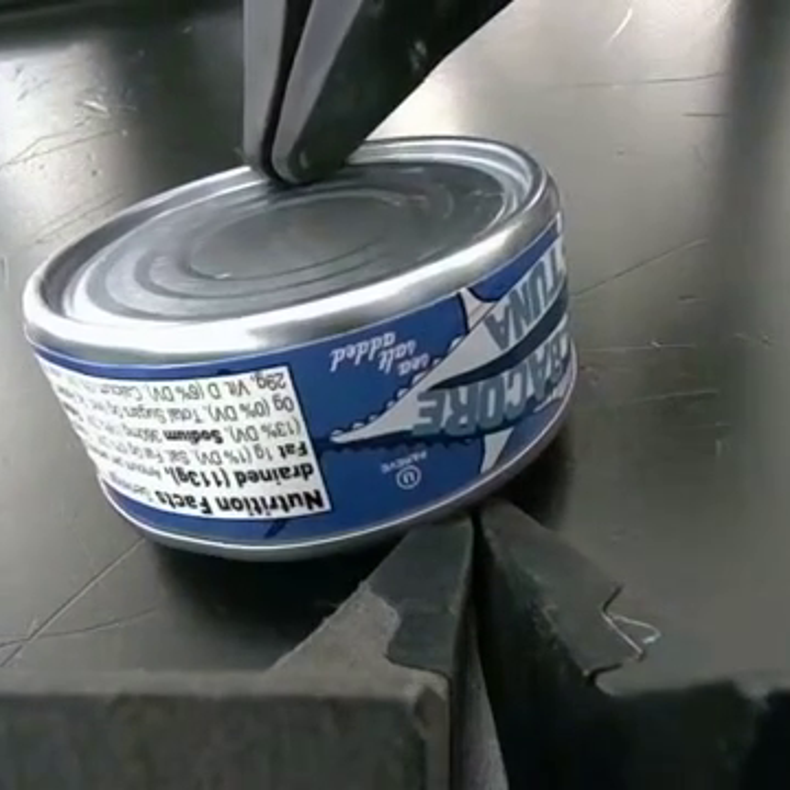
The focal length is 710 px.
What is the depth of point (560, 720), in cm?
6.4
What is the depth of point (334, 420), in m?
0.089
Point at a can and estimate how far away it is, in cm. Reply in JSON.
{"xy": [303, 350], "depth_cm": 8.4}
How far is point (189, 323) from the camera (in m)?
0.088
